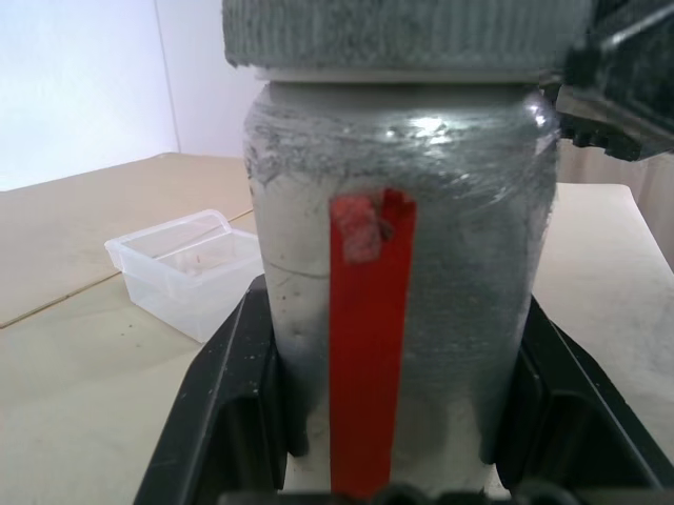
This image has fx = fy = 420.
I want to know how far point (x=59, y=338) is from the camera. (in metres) 0.249 metres
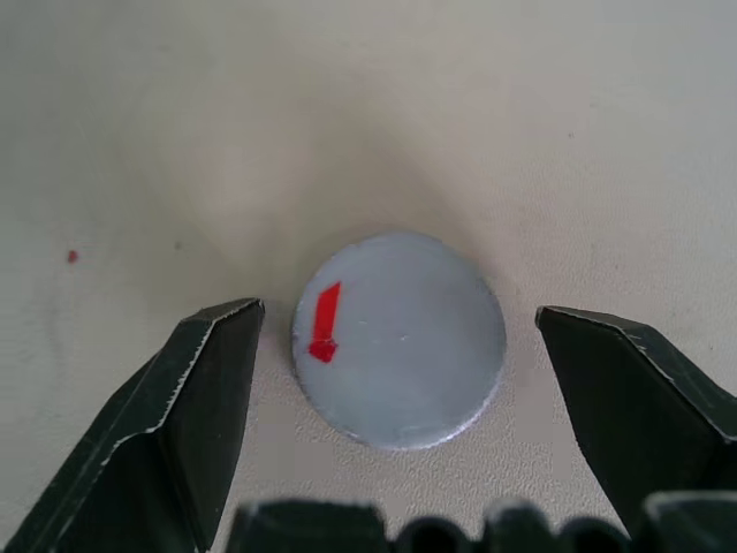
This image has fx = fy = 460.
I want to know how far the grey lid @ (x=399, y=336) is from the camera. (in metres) 0.100 metres
